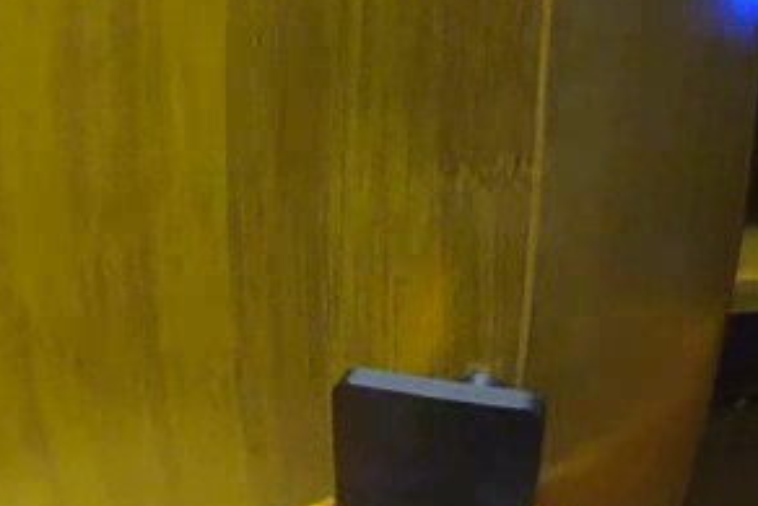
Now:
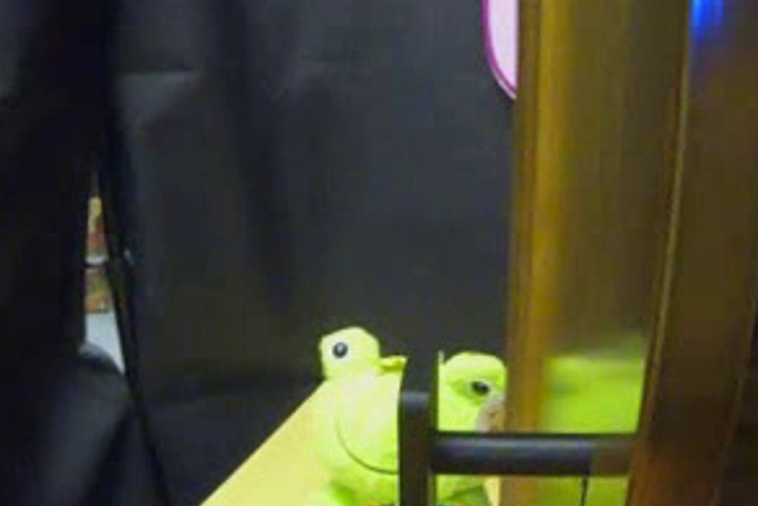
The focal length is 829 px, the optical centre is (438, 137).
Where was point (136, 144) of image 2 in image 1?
out of view
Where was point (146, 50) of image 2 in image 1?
out of view
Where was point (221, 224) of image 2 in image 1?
out of view
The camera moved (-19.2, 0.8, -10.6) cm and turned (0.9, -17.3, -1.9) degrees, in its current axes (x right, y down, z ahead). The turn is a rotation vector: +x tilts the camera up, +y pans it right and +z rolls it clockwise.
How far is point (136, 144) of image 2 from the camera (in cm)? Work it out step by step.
In image 1: out of view, so can't triangulate
Depth: about 65.7 cm
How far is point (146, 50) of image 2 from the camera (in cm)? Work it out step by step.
In image 1: out of view, so can't triangulate
Depth: about 64.6 cm
